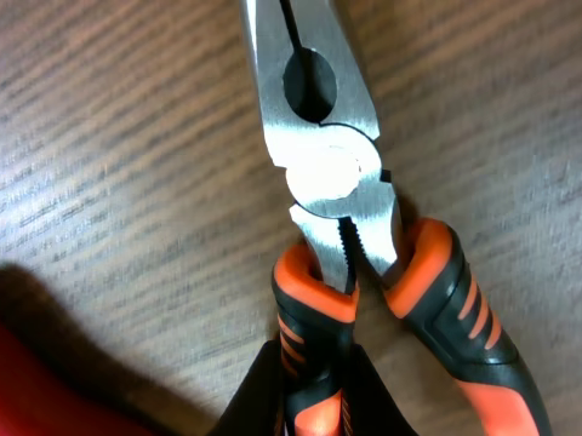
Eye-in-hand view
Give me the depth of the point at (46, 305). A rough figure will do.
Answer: 10 cm
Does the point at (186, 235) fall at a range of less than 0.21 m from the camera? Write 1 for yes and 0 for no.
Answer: 1
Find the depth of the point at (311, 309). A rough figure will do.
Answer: 8 cm
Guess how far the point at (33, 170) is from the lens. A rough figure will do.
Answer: 8 cm
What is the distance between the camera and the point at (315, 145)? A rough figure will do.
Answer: 7 cm
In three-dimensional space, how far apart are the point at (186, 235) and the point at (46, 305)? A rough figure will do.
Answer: 4 cm
